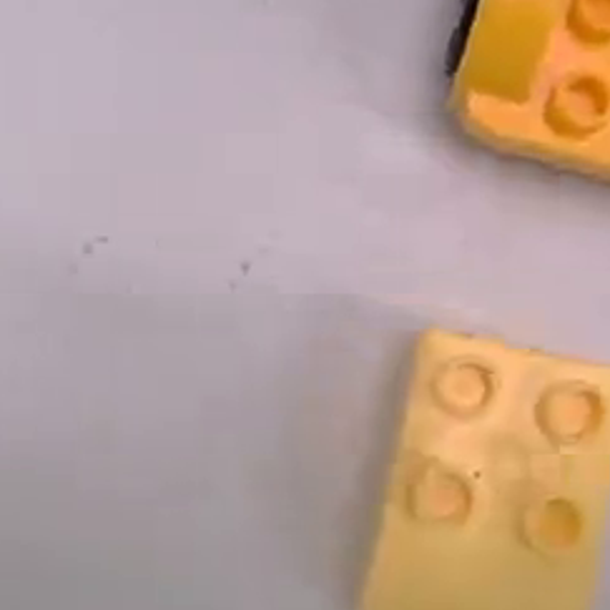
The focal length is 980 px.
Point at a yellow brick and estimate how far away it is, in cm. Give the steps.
Pixel: (500, 490)
Opposite edges: (387, 473), (605, 521)
Size in the image = √((605 - 387)² + (521 - 473)²) = 223 px
Physical size ≈ 3.2 cm
Distance = focal length × physical size / size in the image = 980 × 3.2 / 223 = 14.1 cm
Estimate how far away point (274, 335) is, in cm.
16.9
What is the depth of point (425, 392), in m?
0.147
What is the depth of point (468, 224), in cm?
17.1
